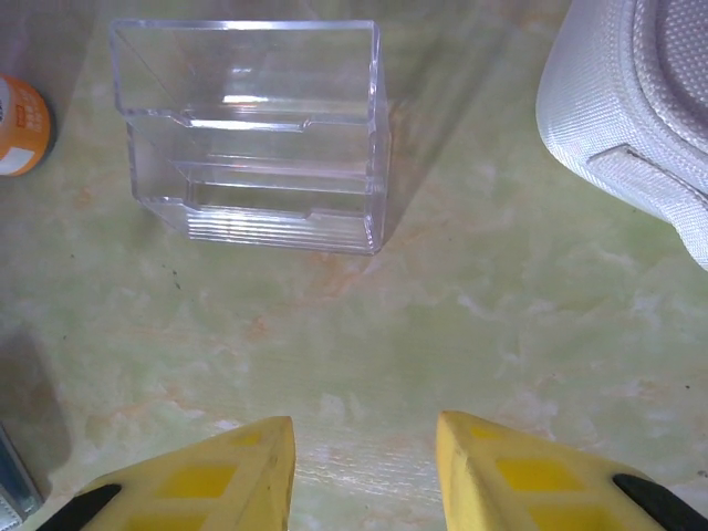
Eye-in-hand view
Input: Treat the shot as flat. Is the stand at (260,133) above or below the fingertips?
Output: Above
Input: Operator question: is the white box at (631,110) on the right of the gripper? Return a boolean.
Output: True
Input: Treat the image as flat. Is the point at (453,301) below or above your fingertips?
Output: Above
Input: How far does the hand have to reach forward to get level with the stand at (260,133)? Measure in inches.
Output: About 6 inches
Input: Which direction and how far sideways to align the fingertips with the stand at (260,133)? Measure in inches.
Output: 2 inches to the left
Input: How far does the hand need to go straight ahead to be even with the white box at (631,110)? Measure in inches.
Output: About 2 inches
